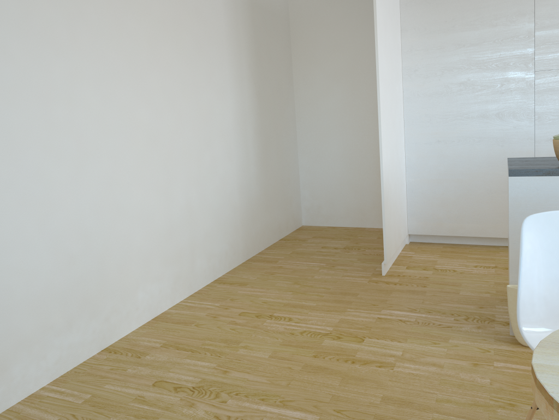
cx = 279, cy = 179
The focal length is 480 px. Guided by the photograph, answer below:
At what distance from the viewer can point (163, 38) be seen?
3469 mm

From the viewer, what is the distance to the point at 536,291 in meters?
1.75

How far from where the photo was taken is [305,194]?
577 centimetres

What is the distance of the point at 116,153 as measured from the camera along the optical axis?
3032 mm

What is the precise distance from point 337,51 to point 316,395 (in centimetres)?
395

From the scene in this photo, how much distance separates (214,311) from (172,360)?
678 mm

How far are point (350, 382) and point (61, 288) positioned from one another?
1620 millimetres

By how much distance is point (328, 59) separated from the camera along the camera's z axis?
17.8 ft

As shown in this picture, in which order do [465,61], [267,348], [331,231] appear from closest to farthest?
[267,348]
[465,61]
[331,231]

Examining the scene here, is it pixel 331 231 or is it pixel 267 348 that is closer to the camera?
pixel 267 348

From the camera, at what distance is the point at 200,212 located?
388 centimetres

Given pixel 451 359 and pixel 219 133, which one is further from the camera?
pixel 219 133

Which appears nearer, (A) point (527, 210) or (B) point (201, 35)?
(A) point (527, 210)

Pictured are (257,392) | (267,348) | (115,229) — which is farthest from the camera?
(115,229)

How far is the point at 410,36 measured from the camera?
445 cm

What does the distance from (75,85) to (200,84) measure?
50.3 inches

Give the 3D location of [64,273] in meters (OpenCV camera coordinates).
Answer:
(-1.19, 0.52, 2.67)

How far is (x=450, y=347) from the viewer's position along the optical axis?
266 centimetres

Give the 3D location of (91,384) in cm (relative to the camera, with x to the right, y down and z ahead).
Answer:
(-99, 107, 253)

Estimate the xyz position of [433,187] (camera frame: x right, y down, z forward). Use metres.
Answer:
(1.45, 0.08, 4.56)

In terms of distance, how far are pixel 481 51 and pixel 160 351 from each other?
354 centimetres

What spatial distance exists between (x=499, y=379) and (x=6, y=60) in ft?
9.34

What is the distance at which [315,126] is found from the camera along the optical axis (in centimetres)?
560
